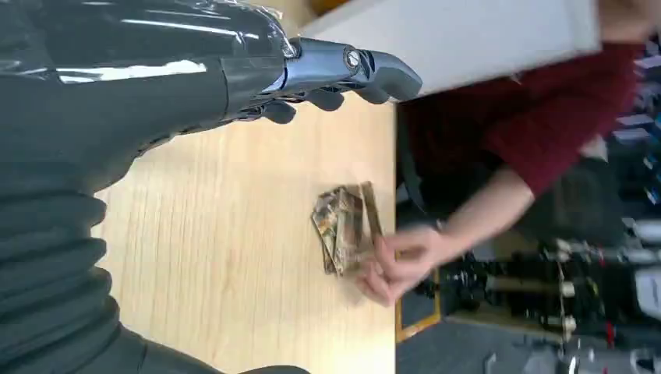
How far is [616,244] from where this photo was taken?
64.1 cm

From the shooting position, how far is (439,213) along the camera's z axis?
2.433 feet

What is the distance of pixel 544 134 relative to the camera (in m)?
0.527

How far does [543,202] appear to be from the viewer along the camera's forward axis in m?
0.750

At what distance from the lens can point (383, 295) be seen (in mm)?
390

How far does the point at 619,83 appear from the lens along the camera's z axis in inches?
20.19

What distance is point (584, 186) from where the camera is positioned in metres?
0.793
